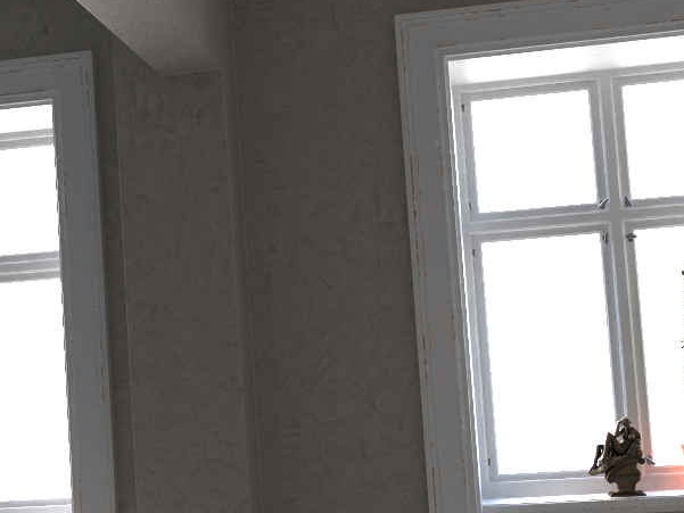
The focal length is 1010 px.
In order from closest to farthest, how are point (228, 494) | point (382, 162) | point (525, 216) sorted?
point (228, 494) → point (382, 162) → point (525, 216)

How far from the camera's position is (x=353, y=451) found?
13.5 feet

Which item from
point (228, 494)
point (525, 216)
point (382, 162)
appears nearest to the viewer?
point (228, 494)

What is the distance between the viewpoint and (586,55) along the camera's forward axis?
429 cm

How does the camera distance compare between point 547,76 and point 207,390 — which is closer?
point 207,390

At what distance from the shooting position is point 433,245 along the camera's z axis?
4151 mm

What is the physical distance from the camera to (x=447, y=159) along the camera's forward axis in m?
4.19

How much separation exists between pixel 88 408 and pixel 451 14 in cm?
226

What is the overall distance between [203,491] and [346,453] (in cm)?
61

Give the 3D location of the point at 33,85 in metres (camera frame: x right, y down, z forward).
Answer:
(-1.35, -0.75, 4.49)

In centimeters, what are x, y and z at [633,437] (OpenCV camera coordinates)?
(123, 76, 419)

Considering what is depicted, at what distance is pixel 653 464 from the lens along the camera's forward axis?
4.28 metres

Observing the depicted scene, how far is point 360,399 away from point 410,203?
2.76 ft

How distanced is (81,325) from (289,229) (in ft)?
3.25

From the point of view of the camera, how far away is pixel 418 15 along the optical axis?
14.0 ft

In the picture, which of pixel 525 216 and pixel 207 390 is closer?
pixel 207 390

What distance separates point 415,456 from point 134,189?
160 centimetres

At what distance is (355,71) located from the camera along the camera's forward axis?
431 centimetres

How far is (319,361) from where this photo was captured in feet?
13.8

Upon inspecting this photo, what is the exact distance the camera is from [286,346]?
4223mm

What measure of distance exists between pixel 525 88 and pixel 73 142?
2.02 metres

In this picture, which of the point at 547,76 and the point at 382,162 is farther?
the point at 547,76

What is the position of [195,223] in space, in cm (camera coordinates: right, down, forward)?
(-60, -13, 413)
